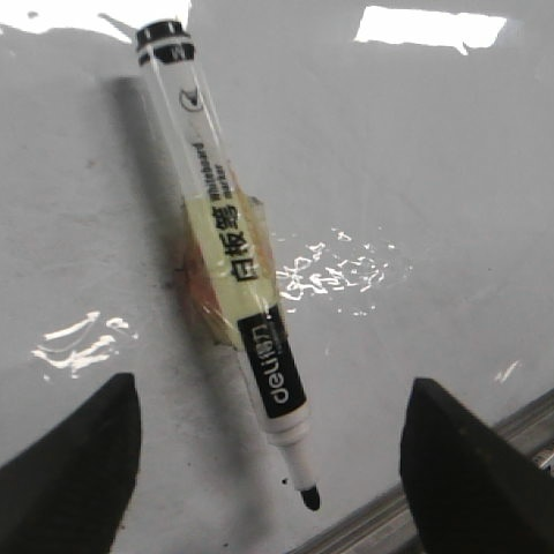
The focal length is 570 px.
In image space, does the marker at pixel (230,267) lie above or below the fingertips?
above

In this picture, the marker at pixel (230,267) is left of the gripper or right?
left

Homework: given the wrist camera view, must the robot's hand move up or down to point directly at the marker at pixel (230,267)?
up

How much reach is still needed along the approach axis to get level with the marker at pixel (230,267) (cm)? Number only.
3.7

